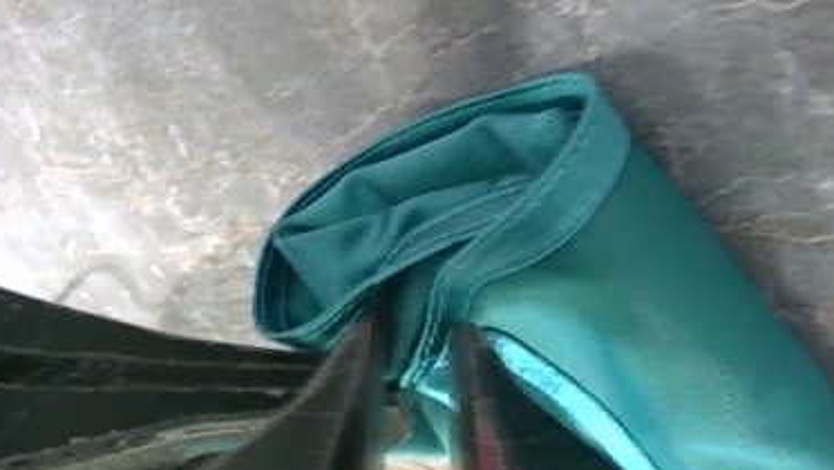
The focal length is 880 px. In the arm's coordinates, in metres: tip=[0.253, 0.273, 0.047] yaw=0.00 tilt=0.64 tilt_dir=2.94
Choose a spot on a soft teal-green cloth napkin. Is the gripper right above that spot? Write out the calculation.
Soft teal-green cloth napkin: pixel (510, 213)
Spot straight below the gripper: (418, 339)
Gap right in the image ≈ 0.010 m
Gap up in the image ≈ 0.027 m
Image right, in the arm's axes = (cos(yaw), sin(yaw)) = (cos(0.00), sin(0.00)) = (1.000, 0.000)
Image up, in the arm's axes = (-sin(yaw), cos(yaw)) = (0.000, 1.000)
Move = gap right * image right + gap up * image up = 0.010 * (1.000, 0.000) + 0.027 * (0.000, 1.000) = (0.010, 0.027) m
New position = tip + move = (0.253, 0.273) + (0.010, 0.027) = (0.263, 0.300) m
Length of the move = sqrt(0.010^2 + 0.027^2) = 0.029 m
Lined up (within 0.02 m)? 0.029 >= 0.02, so no
